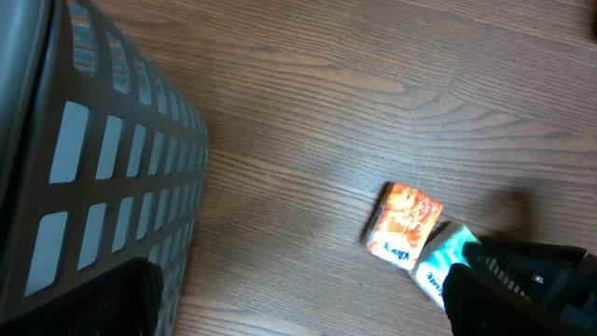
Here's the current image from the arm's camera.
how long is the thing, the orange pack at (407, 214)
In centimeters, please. roughly 7.7 cm
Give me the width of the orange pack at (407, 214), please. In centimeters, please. roughly 5.5 cm
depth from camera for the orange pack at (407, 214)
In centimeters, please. roughly 30.3 cm
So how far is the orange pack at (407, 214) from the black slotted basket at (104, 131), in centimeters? roughly 26.8 cm
